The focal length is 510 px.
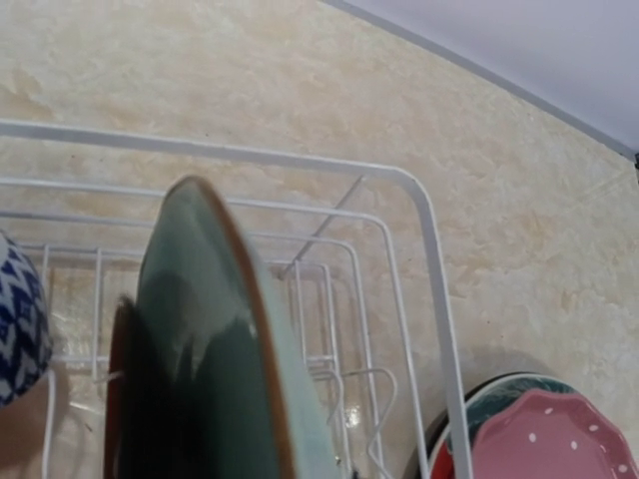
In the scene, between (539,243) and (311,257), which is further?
(539,243)

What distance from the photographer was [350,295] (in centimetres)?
35.3

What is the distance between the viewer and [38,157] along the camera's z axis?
0.973 ft

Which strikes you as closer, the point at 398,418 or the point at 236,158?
the point at 236,158

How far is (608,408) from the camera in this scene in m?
0.419

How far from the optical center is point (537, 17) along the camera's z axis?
48.1 centimetres

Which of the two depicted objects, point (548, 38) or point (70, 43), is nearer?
point (70, 43)

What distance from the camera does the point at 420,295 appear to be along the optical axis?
377mm

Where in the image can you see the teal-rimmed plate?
[200, 339]

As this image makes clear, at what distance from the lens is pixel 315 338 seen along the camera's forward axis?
1.082 ft

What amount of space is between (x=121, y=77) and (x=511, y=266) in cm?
35.3

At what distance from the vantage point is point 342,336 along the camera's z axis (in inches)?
13.32

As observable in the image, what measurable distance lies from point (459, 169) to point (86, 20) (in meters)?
0.336

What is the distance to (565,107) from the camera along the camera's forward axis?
0.583 metres

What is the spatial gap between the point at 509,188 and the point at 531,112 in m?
0.131

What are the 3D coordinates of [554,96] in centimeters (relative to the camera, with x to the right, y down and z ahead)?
(29.4, -17.6, 57.7)

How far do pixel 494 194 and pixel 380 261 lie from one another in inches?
6.14

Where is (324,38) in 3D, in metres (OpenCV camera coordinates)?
(0.010, -0.182, 0.443)
